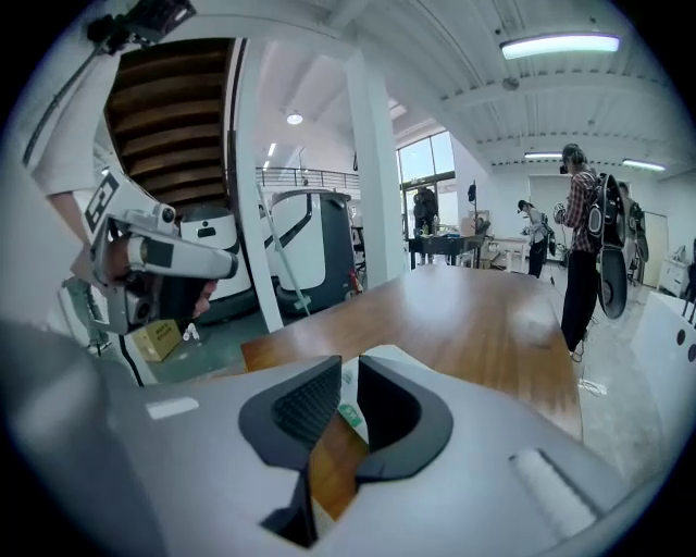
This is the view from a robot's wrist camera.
1. What's the depth to point <274, 145>?
Approximately 5.17 m
2. What's the depth to the pack at <351, 411>?
Approximately 0.15 m
3. What's the depth to point <319, 267>?
Approximately 1.35 m
4. What's the depth to point <272, 163>?
Approximately 5.47 m
5. What's the depth to point <289, 185>?
Approximately 5.96 m
6. What's the depth to point <225, 243>?
Approximately 1.27 m
7. Let me know the depth of point <437, 313>.
Approximately 0.40 m
